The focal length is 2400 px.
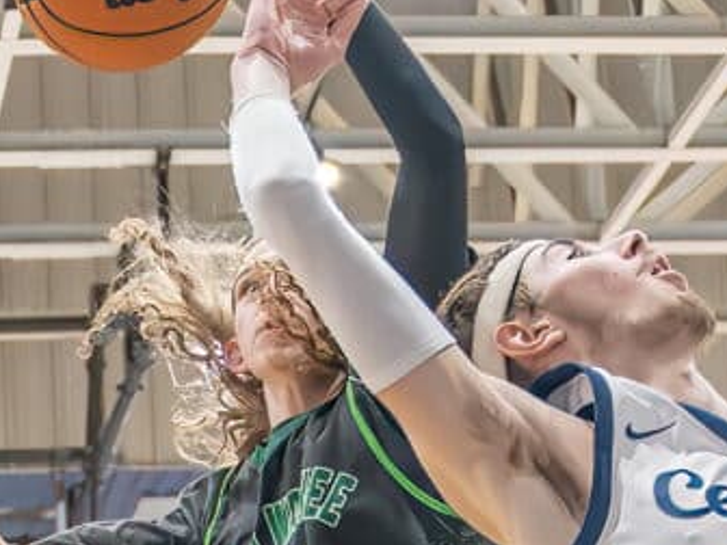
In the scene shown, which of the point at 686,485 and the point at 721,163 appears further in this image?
the point at 721,163

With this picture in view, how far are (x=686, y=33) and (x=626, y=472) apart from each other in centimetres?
789

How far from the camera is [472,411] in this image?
111 inches

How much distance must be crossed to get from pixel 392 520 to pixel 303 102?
28.2 feet

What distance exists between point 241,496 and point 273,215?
1.26 metres

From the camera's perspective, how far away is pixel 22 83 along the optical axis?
15.2 m

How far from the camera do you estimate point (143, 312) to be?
449 cm

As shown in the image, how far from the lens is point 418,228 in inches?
137

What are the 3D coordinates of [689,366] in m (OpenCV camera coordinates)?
(0.43, 0.13, 3.17)

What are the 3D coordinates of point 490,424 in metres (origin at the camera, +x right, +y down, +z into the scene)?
(0.15, 0.18, 2.84)

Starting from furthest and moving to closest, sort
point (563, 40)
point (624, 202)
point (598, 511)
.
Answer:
point (624, 202)
point (563, 40)
point (598, 511)

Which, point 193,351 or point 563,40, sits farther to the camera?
point 563,40

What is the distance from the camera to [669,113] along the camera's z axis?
12.1m

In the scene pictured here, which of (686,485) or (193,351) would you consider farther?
(193,351)

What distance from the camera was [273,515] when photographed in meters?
3.79

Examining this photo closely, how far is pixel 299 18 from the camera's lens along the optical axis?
3.13m

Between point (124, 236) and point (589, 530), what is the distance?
200cm

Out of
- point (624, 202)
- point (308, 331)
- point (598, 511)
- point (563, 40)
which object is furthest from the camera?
point (624, 202)

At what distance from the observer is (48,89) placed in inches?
600

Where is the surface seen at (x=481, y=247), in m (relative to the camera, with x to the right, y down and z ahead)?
(0.68, -0.14, 13.80)

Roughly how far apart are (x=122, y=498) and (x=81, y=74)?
2.74 metres

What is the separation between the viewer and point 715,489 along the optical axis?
288 cm

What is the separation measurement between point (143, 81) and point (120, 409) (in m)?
4.26
